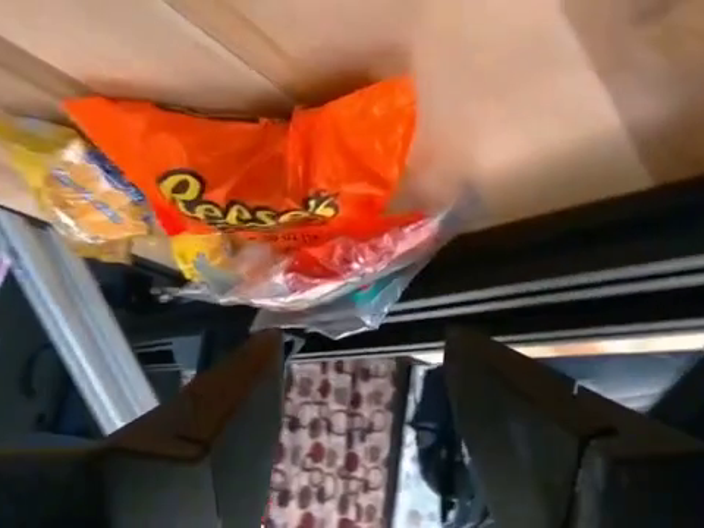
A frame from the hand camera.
<question>How much further along its pointing direction must the tool tip go to reach the level of the yellow sweet at pixel x=84, y=185?
A. 1 in B. 2 in</question>
<answer>A</answer>
<question>To get my fingers lined up with the yellow sweet at pixel x=84, y=185, which way and how far do I move sideways?
A. 3 in to the left B. 3 in to the right</question>
<answer>A</answer>
<question>For the hand to aim right at the yellow sweet at pixel x=84, y=185, up or down according to its camera?
A. down B. up</question>
<answer>B</answer>
